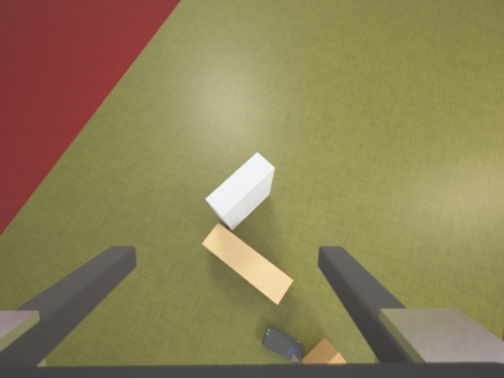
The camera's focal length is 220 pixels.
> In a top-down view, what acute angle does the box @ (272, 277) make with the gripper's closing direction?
37°.
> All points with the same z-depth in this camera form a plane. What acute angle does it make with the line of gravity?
72°.
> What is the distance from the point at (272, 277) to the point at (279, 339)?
4.8 in.
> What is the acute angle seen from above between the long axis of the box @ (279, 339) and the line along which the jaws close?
24°.
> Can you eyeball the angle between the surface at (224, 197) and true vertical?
90°.
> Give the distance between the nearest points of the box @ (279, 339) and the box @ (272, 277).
1.9 in.
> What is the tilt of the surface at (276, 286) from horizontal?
0°.
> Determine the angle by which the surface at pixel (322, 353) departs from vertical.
0°.
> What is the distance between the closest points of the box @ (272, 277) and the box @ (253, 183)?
0.3 in.
